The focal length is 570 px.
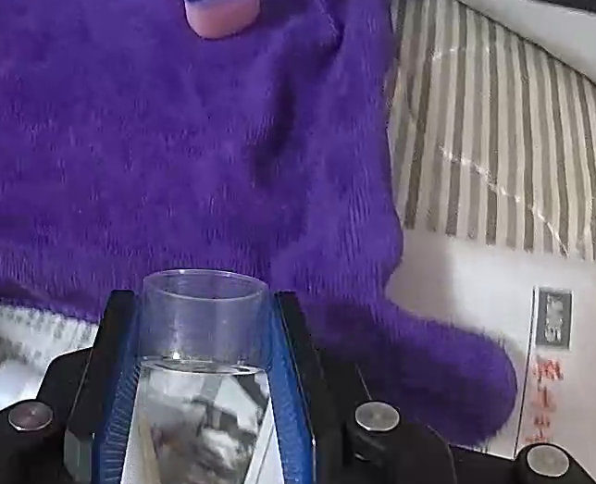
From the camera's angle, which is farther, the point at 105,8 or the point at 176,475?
the point at 105,8

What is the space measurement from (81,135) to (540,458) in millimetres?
198

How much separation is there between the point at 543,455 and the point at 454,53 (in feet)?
0.71

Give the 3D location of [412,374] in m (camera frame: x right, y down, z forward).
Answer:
(0.032, 0.037, 0.152)

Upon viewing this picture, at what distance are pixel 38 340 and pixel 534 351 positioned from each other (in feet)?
0.54

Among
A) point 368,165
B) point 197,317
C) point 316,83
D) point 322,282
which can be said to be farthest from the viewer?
point 316,83

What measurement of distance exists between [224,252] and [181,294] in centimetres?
7.2

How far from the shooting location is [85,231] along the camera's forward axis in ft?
0.63

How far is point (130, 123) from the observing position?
8.50 inches

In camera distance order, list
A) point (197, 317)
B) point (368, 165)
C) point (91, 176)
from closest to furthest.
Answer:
point (197, 317)
point (368, 165)
point (91, 176)

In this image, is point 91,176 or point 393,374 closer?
point 393,374

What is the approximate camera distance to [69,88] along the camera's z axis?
0.734ft

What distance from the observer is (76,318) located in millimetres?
180

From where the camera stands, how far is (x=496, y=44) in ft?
0.84

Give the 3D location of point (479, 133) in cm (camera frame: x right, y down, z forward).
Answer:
(7.8, -4.3, 22.9)

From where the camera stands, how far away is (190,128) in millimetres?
215

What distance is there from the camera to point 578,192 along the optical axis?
217mm

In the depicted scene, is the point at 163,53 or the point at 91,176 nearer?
the point at 91,176

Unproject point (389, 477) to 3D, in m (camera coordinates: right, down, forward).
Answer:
(0.013, 0.031, 0.071)

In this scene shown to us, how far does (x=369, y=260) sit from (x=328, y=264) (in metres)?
0.01

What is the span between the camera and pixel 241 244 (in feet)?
0.62

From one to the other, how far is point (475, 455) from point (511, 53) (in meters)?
0.22

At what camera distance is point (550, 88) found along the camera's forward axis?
0.801 feet
